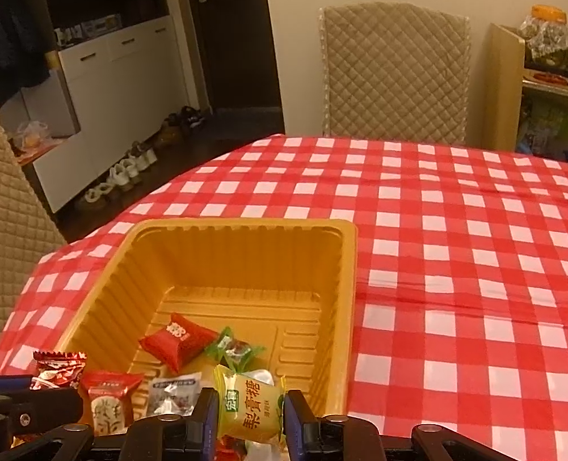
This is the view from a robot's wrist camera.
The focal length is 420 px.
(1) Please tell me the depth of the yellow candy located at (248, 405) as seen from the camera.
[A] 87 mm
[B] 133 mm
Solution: B
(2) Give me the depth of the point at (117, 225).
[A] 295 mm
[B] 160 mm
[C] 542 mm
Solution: C
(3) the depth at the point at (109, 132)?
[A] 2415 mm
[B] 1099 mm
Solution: A
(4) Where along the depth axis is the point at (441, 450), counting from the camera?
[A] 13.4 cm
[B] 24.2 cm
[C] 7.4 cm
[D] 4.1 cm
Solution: C
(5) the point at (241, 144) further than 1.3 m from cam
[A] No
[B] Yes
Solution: B
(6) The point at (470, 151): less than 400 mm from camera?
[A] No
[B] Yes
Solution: A
